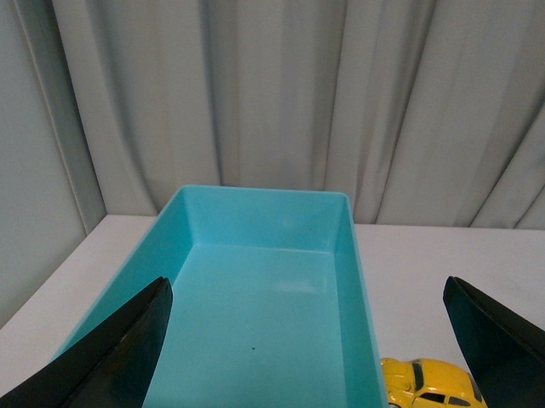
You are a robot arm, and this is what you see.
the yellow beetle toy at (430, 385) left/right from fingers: Right by 131 millimetres.
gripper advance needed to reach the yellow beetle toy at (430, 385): 102 millimetres.
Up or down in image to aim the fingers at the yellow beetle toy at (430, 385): Down.
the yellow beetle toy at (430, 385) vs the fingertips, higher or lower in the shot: Lower.
